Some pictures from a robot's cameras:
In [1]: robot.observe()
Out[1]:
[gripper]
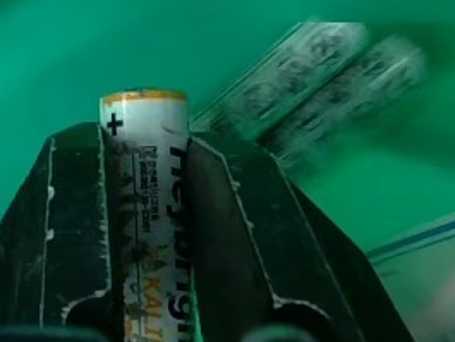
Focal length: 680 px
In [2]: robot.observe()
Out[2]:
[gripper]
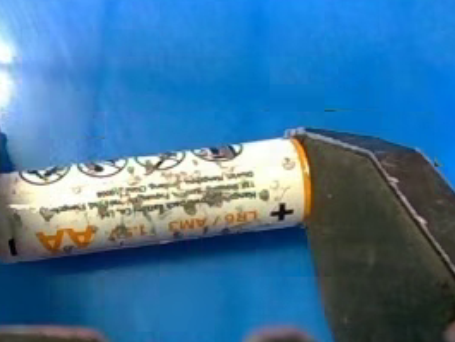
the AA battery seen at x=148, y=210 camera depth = 9.9 cm.
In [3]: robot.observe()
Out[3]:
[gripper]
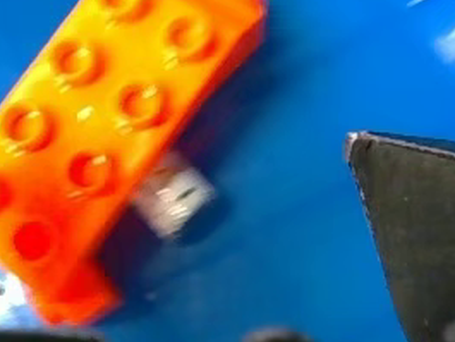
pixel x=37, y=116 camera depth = 12.0 cm.
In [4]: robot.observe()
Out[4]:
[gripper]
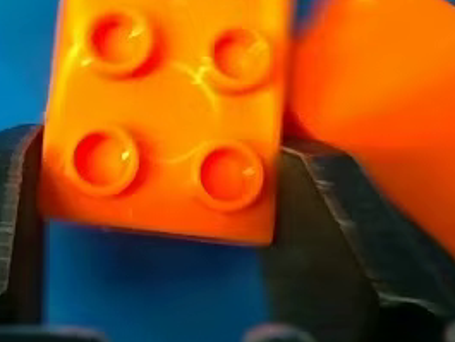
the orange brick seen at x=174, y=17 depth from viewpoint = 9.5 cm.
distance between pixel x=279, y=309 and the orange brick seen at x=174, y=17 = 4.3 cm.
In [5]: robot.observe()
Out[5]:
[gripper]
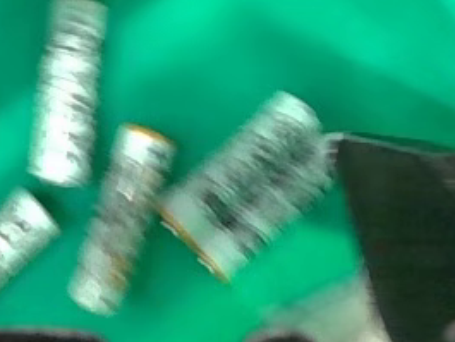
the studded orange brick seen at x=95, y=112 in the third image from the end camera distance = 12.1 cm.
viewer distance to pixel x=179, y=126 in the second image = 10.8 cm.
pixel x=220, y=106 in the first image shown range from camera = 13.6 cm.
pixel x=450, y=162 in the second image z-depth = 11.3 cm.
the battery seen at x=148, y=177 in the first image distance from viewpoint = 10.4 cm.
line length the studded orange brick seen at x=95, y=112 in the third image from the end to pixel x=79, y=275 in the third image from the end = 3.0 cm.
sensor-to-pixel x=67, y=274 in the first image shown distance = 6.3 cm.
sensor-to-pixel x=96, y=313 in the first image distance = 6.1 cm.
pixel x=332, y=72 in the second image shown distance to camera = 11.3 cm.
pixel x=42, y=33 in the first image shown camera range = 13.7 cm.
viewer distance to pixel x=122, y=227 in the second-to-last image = 9.2 cm.
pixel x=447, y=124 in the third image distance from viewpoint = 14.6 cm.
